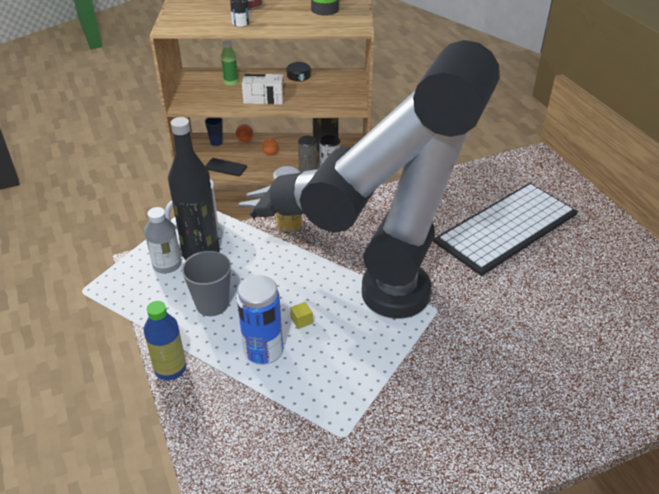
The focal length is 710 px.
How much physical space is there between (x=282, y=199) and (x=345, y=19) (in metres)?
1.16

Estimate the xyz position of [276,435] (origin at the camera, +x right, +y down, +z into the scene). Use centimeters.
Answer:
(-8.3, 29.3, 110.1)

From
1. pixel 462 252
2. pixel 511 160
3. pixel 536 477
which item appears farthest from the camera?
pixel 511 160

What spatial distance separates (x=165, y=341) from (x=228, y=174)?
4.677ft

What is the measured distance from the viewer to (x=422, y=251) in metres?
1.21

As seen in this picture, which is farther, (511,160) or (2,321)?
(2,321)

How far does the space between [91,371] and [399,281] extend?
132.4 cm

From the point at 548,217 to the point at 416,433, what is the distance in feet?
1.98

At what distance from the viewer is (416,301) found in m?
1.26

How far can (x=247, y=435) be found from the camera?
110.0 cm

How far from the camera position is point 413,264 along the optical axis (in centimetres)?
118.6

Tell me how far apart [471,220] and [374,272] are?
1.086 feet

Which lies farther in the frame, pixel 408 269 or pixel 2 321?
pixel 2 321

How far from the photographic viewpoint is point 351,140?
104.12 inches

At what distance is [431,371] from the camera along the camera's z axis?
1193 mm

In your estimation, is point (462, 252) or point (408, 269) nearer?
point (408, 269)

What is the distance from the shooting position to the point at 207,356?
1.22 metres

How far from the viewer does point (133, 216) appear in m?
2.75

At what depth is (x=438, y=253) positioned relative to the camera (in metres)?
1.41

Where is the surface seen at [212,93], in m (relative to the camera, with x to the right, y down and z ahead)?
(-0.394, -0.516, 2.370)

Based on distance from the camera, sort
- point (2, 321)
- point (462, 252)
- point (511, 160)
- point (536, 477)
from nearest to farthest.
point (536, 477)
point (462, 252)
point (511, 160)
point (2, 321)

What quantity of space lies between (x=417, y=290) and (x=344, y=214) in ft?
0.83

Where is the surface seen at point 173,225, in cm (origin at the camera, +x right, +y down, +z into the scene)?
(-29.5, -4.1, 133.3)
